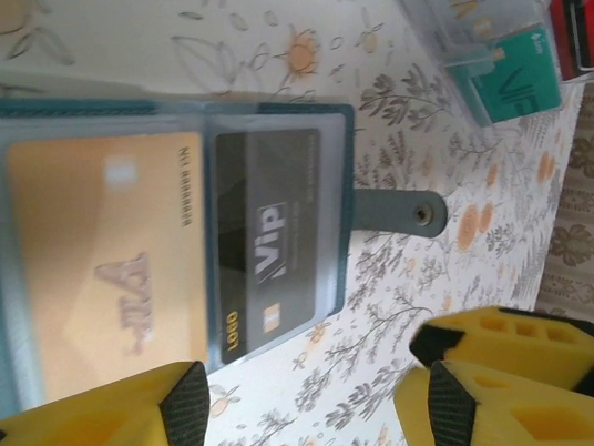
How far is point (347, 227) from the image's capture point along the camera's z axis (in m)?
0.208

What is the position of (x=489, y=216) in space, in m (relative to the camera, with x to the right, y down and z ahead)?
(0.177, -0.006, 0.391)

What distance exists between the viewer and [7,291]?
10.4cm

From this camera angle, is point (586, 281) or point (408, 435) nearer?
point (408, 435)

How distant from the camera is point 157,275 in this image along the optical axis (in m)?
0.134

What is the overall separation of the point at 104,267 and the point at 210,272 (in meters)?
0.037

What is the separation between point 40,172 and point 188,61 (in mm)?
59

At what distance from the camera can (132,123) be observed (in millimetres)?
117

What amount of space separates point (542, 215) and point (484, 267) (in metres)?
0.197

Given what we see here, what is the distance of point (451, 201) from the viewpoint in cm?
31.9

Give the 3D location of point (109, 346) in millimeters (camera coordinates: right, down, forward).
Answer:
(-54, 36, 126)

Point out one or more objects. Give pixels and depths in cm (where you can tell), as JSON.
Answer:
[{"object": "teal block", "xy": [516, 83], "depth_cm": 27.0}, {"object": "clear compartment tray", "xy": [423, 17]}]

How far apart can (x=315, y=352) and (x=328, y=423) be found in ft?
0.188

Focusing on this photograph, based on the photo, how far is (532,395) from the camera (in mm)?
70

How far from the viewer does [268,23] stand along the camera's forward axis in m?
0.158

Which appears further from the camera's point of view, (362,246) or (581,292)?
(581,292)

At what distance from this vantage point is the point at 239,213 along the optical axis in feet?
0.503

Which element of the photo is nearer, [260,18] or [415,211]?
[260,18]
